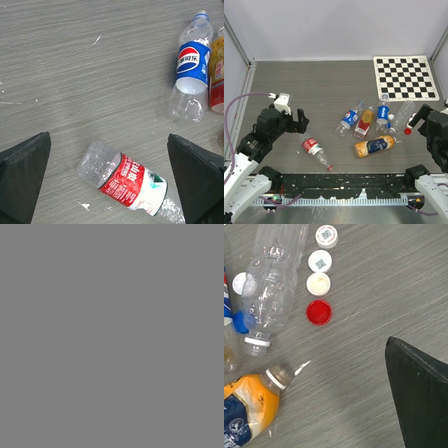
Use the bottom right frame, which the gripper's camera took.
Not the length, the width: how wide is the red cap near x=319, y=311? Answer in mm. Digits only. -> 33
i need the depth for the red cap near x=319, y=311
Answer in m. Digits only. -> 0.386
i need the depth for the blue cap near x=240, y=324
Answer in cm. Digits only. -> 39.8
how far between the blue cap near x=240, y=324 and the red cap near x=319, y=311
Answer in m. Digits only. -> 0.105
